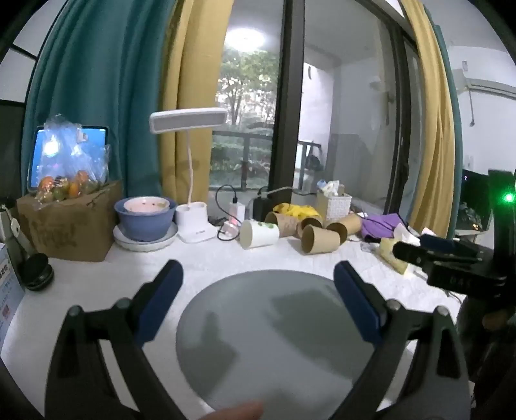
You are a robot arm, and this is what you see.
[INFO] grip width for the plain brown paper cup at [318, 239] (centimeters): 6.1
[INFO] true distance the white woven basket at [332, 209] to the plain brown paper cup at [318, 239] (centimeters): 20.4
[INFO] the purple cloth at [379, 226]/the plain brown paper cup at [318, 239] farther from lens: purple cloth
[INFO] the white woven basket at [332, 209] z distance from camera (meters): 0.601
